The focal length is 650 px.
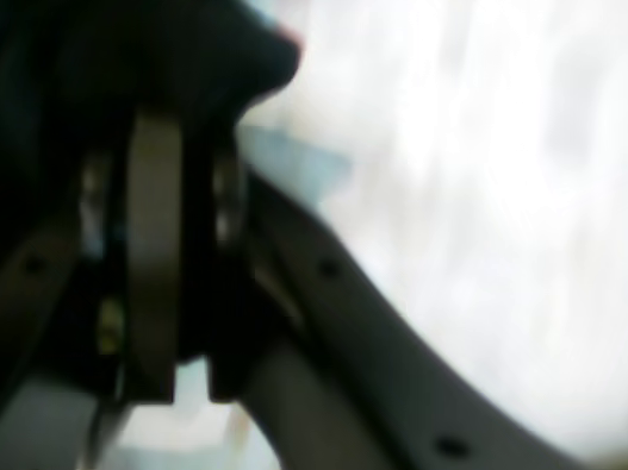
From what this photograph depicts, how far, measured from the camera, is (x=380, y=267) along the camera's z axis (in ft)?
0.681

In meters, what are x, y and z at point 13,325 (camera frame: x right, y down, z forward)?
(-0.034, 0.010, 0.069)

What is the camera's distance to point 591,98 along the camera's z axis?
7.81 inches

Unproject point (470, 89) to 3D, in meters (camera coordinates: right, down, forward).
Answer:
(0.043, -0.042, 0.198)

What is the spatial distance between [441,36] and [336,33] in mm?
29

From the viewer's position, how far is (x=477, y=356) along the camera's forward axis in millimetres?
210

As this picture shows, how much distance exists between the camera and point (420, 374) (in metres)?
0.070

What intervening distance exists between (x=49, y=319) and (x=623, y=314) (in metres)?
0.179

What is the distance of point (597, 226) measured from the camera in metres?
0.205

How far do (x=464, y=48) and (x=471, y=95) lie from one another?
1.4 centimetres

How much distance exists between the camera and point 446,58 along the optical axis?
0.643ft

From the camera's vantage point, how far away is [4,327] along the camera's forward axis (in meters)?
0.068

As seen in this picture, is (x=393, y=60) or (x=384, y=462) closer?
(x=384, y=462)

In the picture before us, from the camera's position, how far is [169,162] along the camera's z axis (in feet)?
0.311

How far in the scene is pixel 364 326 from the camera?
7.5 cm

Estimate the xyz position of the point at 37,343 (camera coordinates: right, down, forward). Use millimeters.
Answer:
(-30, 12, 67)

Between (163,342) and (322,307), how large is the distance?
0.031 m

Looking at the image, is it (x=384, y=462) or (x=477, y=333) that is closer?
(x=384, y=462)

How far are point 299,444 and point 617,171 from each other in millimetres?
155
